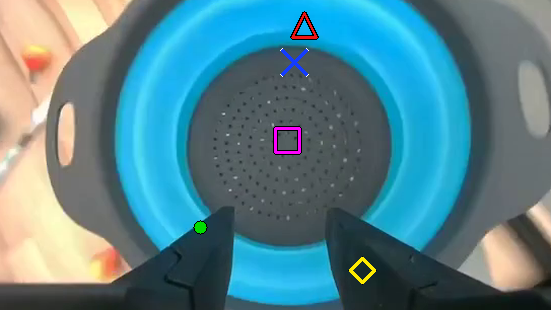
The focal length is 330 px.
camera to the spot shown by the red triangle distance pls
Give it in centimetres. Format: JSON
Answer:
{"result_cm": 21.3}
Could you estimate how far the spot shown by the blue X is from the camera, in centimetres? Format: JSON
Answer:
{"result_cm": 23.4}
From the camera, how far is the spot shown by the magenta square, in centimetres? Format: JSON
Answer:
{"result_cm": 23.3}
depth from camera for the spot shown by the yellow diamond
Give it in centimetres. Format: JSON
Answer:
{"result_cm": 7.8}
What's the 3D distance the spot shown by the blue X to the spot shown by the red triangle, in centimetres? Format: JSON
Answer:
{"result_cm": 2.7}
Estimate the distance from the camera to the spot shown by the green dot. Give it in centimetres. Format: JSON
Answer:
{"result_cm": 8.6}
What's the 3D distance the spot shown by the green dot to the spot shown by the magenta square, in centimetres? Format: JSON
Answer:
{"result_cm": 15.2}
